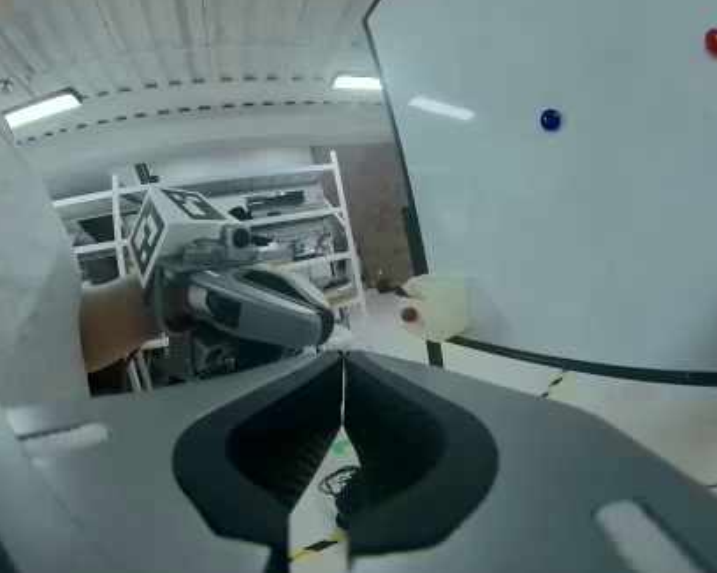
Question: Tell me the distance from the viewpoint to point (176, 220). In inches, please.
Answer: 6.7 in

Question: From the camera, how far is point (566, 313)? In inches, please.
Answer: 14.2 in

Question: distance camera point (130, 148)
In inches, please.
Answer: 70.9 in

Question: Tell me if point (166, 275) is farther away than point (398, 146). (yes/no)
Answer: No

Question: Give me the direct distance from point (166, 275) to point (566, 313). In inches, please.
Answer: 19.8 in

